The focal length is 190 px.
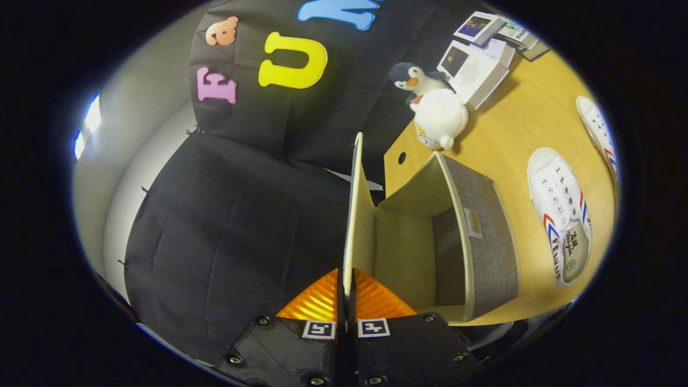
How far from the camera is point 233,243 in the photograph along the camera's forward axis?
0.726 meters

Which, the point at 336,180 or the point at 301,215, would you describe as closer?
the point at 301,215

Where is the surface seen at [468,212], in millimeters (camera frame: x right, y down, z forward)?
(149, 26, 189)

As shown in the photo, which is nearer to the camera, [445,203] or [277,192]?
[445,203]

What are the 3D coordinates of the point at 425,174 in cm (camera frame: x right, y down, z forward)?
(13.4, -3.5, 28.7)

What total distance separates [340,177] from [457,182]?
965 millimetres

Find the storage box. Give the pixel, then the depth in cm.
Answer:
(477,241), 16.8 cm

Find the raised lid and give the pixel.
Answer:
(353,213)

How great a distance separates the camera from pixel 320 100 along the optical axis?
760 mm

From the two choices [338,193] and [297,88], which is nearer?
[297,88]

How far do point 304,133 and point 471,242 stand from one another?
3.178 feet

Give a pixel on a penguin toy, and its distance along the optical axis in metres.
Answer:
(426,84), 0.415 metres

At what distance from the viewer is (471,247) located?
159 millimetres

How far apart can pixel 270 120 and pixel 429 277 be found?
1044 mm

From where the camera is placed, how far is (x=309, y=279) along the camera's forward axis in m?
0.785

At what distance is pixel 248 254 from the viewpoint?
730mm

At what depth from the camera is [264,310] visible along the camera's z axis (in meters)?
0.605

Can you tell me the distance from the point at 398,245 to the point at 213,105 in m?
1.236

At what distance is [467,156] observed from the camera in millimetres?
384

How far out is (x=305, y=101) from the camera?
774 millimetres
